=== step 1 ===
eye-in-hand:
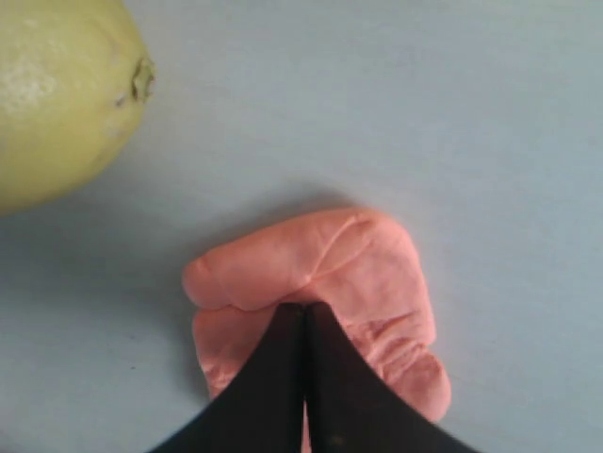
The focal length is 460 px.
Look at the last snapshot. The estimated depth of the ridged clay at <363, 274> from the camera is 128 mm.
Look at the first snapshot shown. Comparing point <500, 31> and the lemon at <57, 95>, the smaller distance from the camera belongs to the lemon at <57, 95>.
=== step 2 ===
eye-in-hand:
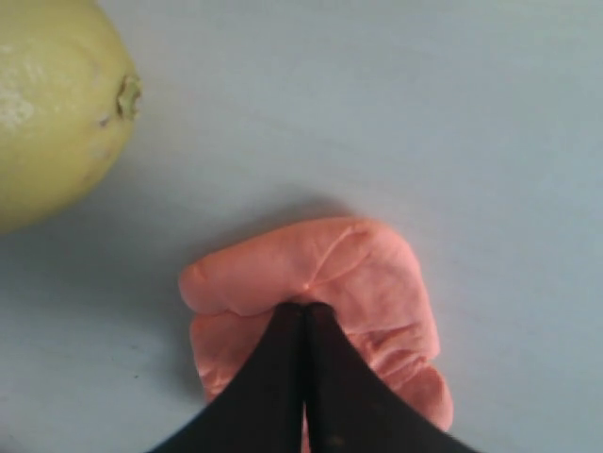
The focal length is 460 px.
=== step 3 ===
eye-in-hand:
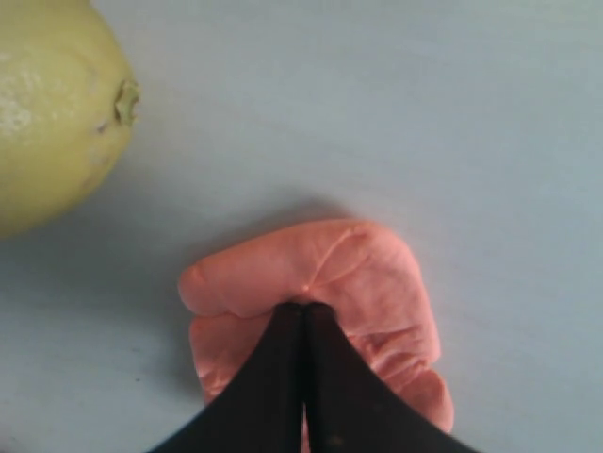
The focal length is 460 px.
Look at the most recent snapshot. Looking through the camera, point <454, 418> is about 139 mm away.
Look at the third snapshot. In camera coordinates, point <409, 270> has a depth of 118 mm.
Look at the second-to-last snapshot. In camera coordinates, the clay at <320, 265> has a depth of 117 mm.
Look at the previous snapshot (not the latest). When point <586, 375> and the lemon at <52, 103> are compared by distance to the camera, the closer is the lemon at <52, 103>.
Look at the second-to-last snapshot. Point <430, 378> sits 128 mm from the camera.
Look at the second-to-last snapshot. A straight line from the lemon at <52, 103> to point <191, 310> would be 72 mm long.
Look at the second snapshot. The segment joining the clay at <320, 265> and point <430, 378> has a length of 45 mm.
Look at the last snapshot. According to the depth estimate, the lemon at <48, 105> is 84 mm from the camera.
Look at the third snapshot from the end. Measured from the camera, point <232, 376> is 135 mm away.
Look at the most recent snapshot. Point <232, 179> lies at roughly 122 mm from the camera.
